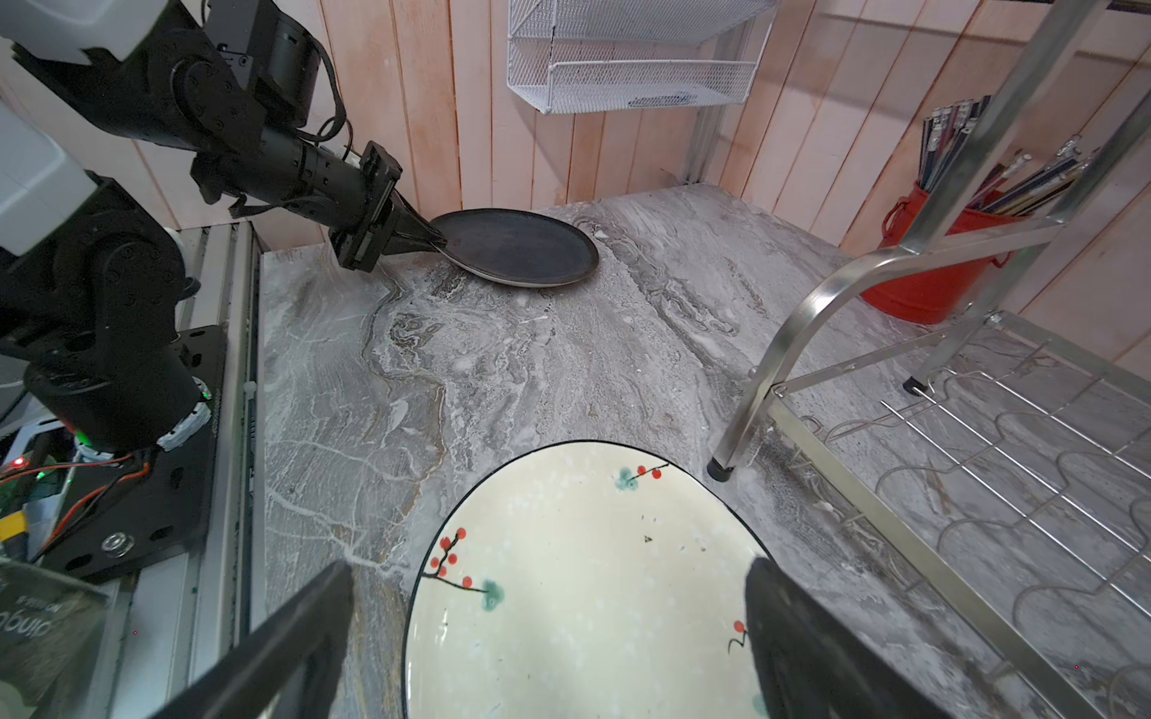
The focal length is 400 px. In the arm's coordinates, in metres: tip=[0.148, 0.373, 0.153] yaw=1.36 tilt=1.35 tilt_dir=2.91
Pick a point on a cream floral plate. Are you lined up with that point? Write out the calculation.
Cream floral plate: at (577, 597)
Where the gripper would land, going straight down: below the image
Error right in the image ≈ 0.026 m
Error up in the image ≈ 0.047 m
Image right, in the arm's axes = (cos(yaw), sin(yaw)) = (cos(1.36), sin(1.36)) = (0.209, 0.978)
Image up, in the arm's axes = (-sin(yaw), cos(yaw)) = (-0.978, 0.209)
Move = error right · image right + error up · image up = 0.026 · (0.209, 0.978) + 0.047 · (-0.978, 0.209) = (-0.041, 0.035) m
New position = tip + move = (0.148, 0.373) + (-0.041, 0.035) = (0.107, 0.408) m
Distance to move = √((-0.041)² + 0.035²) = 0.054 m
Lined up (within 0.02 m)? 0.054 ≥ 0.02, so no
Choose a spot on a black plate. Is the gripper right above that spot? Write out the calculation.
Black plate: at (517, 248)
Where the gripper would land, going straight down: below the image
Error right in the image ≈ -0.023 m
Error up in the image ≈ 0.413 m
Image right, in the arm's axes = (cos(yaw), sin(yaw)) = (cos(1.36), sin(1.36)) = (0.209, 0.978)
Image up, in the arm's axes = (-sin(yaw), cos(yaw)) = (-0.978, 0.209)
Move = error right · image right + error up · image up = -0.023 · (0.209, 0.978) + 0.413 · (-0.978, 0.209) = (-0.409, 0.064) m
New position = tip + move = (0.148, 0.373) + (-0.409, 0.064) = (-0.261, 0.437) m
Distance to move = √((-0.409)² + 0.064²) = 0.414 m
Lined up (within 0.02 m)? 0.414 ≥ 0.02, so no
